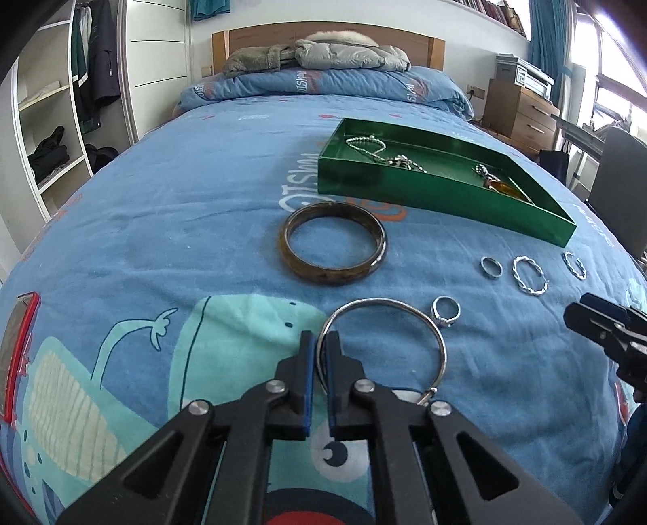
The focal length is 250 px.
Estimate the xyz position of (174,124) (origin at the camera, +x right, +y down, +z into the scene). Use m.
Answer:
(-0.501, -0.509, 0.632)

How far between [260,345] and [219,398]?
35 millimetres

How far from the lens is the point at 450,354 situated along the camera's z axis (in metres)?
0.118

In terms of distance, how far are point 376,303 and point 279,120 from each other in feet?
1.577

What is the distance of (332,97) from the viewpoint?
2.729 ft

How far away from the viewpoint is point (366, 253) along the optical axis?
6.52 inches

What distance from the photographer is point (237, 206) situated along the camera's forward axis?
0.204 metres

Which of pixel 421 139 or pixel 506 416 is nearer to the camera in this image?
pixel 506 416

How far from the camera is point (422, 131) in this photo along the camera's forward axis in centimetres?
32.9

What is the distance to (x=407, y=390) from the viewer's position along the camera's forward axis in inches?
4.23

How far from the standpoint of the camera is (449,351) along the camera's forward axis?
120 millimetres

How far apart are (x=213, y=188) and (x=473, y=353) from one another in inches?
10.46

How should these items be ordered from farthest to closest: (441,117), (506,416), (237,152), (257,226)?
1. (441,117)
2. (237,152)
3. (257,226)
4. (506,416)

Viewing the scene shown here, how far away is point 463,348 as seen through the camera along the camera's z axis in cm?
12.0

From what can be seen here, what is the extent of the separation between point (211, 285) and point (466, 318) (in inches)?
6.32

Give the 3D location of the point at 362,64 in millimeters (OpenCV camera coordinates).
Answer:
(202, -1007, 874)

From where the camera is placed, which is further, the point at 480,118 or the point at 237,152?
the point at 480,118
